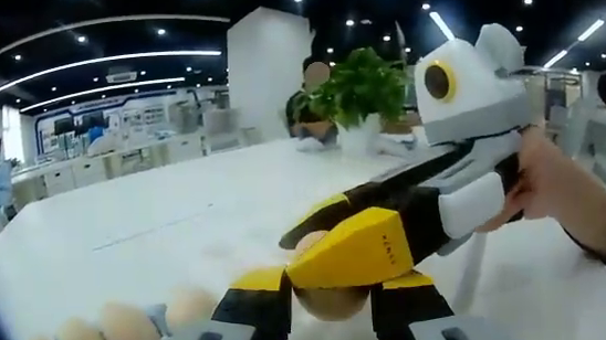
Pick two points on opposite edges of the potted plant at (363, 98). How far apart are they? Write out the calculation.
True size ≈ 24.5 cm
Opposite edges: (332, 71), (388, 121)
Apparent size = √((388 − 332)² + (121 − 71)²) = 75 px
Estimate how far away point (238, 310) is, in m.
0.069
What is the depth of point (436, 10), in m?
3.246
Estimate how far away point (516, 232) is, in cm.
21.3
